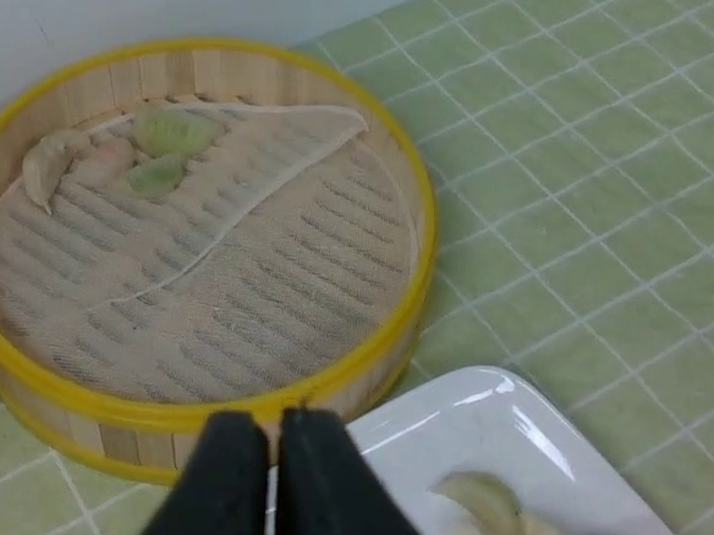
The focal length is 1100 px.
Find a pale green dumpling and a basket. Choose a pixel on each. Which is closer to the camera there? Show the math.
Pale green dumpling: at (176, 132), depth ≈ 65.8 cm
Basket: at (127, 434), depth ≈ 51.9 cm
Compare the depths: 51.9 < 65.8
Closer to the camera: basket
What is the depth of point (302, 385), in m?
0.51
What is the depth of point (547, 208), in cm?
66.8
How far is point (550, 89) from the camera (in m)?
0.73
